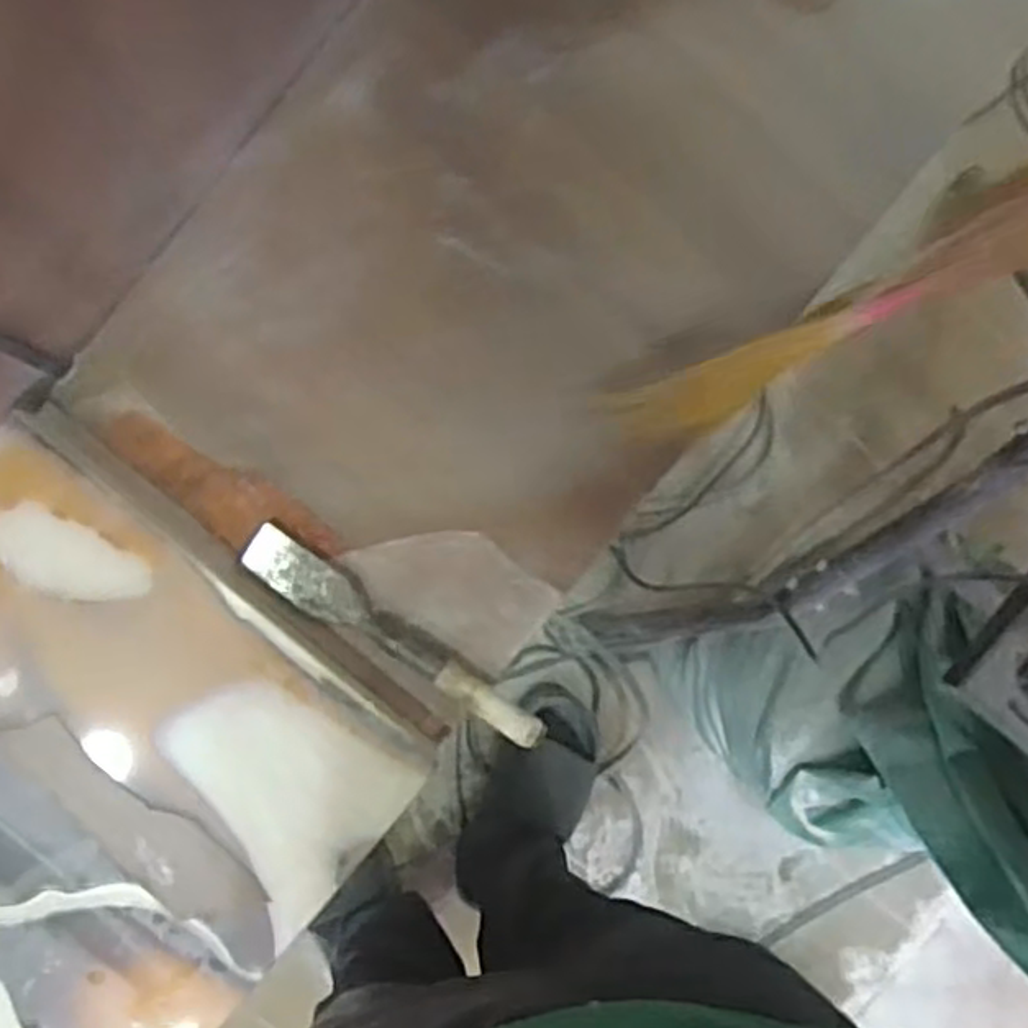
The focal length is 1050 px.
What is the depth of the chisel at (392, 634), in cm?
85.7
